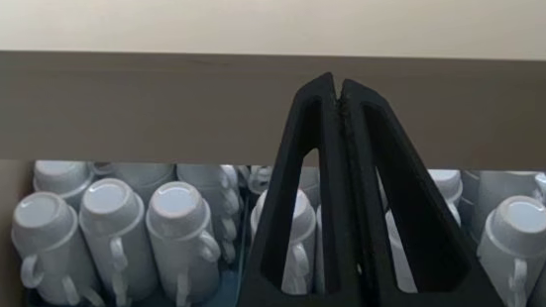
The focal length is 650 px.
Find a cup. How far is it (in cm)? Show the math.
Position in the image: (111, 216)
Edge pixels: (89, 251), (146, 232)
Size in the image = sqrt((146 - 89)**2 + (251 - 232)**2) = 60 px
Actual size ~ 6.8 cm
Distance from the camera = focal length * actual size / size in the image = 650 * 6.8 / 60 = 73.7 cm
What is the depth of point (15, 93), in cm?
41.6
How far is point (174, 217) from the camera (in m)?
0.726
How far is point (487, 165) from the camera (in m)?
0.438
